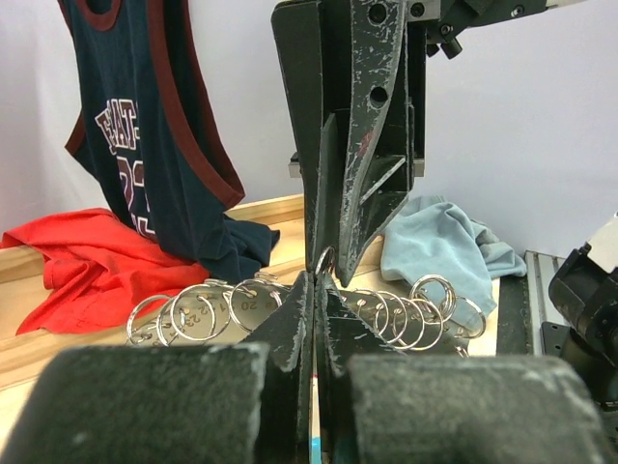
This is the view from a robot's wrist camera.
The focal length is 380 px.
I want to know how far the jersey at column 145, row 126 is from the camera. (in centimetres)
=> It's roughly 35.7 centimetres from the lens.
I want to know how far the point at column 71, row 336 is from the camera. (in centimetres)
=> It's roughly 39.6 centimetres from the lens.
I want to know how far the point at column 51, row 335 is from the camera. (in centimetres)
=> It's roughly 38.5 centimetres from the lens.
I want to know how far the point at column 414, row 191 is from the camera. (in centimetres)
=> It's roughly 72.3 centimetres from the lens.
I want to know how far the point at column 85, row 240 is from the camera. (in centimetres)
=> It's roughly 49.4 centimetres from the lens.
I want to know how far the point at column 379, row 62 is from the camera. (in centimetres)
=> It's roughly 14.9 centimetres from the lens.
